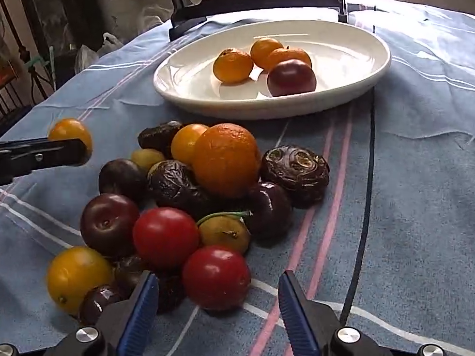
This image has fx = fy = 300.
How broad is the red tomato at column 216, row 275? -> Somewhere near 30mm.
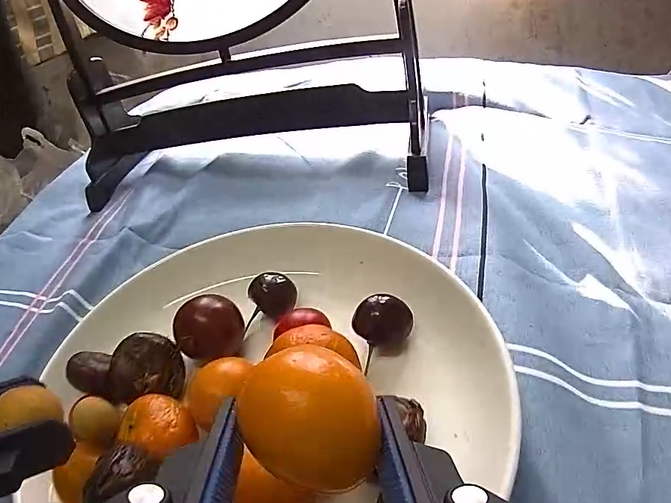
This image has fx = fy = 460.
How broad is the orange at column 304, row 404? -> Somewhere near 33mm.
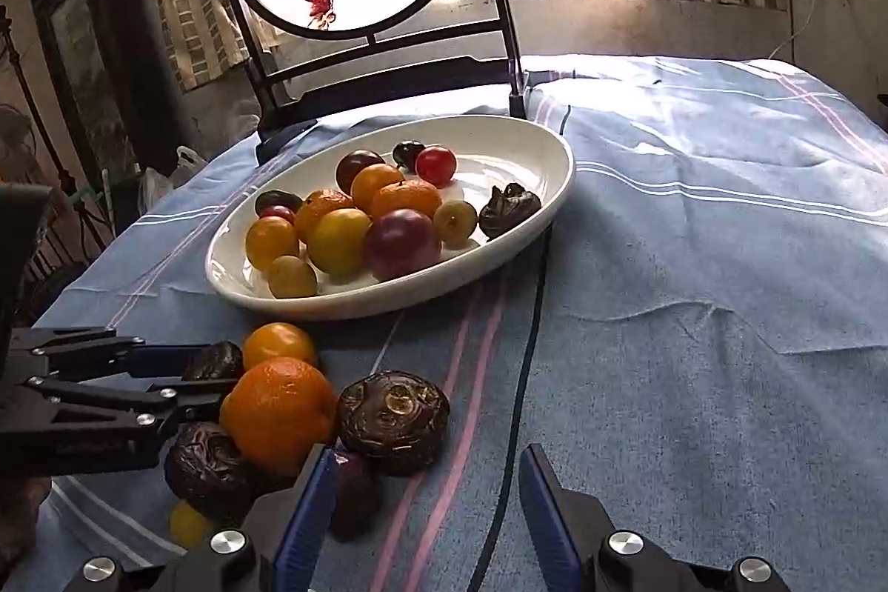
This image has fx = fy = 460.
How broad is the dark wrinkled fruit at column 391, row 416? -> Somewhere near 41mm.
